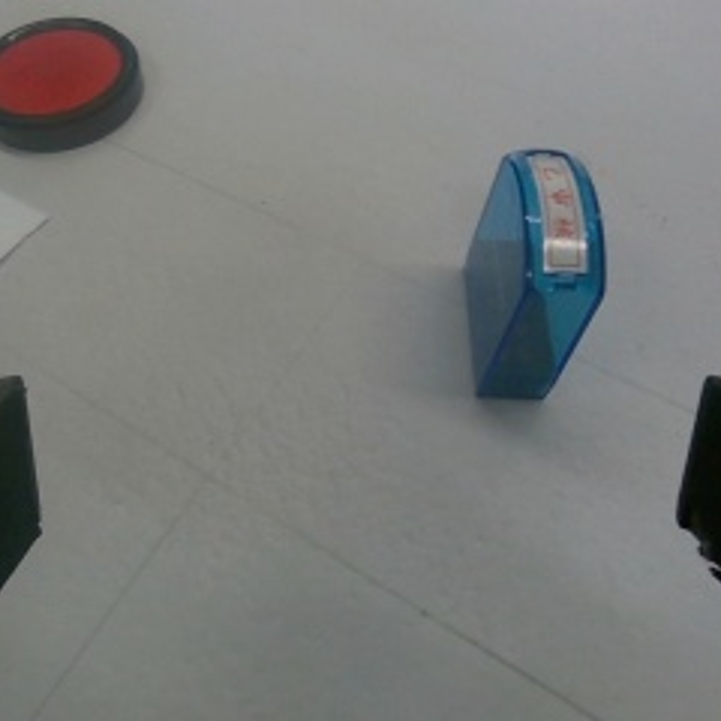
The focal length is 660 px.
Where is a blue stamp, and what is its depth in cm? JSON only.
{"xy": [536, 271], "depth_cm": 15.4}
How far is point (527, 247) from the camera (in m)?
0.156
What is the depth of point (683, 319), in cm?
20.9
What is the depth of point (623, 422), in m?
0.192
